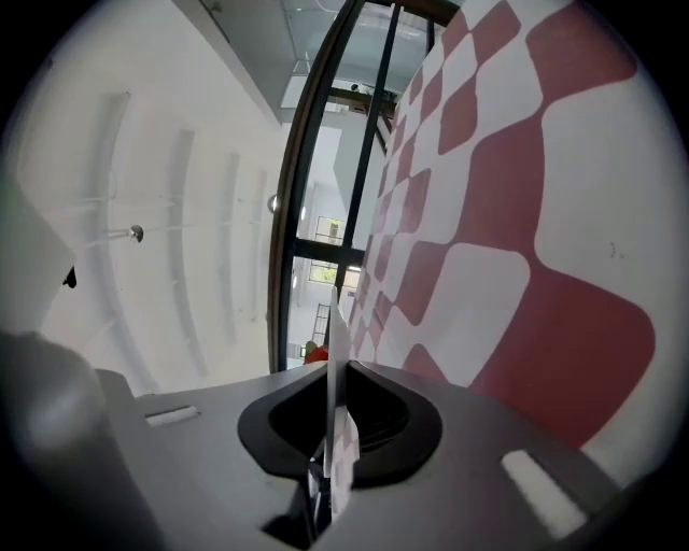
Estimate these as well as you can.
Need depth of the point at (339, 246) from the camera.
[A] 122 mm
[B] 245 mm
[C] 490 mm
Answer: C
Looking at this photo, is the point at (373, 287) or the point at (353, 329) farther from where the picture was taken?
[A] the point at (373, 287)
[B] the point at (353, 329)
Answer: B
What distance is the point at (369, 140) from the camera at?
[A] 860 mm
[B] 201 mm
[C] 416 mm
[D] 97 mm
Answer: C
Of the two, the point at (284, 199) and the point at (458, 208), which one is farther back?
[A] the point at (284, 199)
[B] the point at (458, 208)
Answer: A
What depth does the camera see the point at (469, 262) at?
[A] 22 mm
[B] 48 mm
[C] 217 mm
[D] 102 mm
Answer: D
From the point at (284, 199), how far is the point at (353, 329)?
[A] 1548 mm
[B] 418 mm
[C] 804 mm
[D] 2979 mm
Answer: B
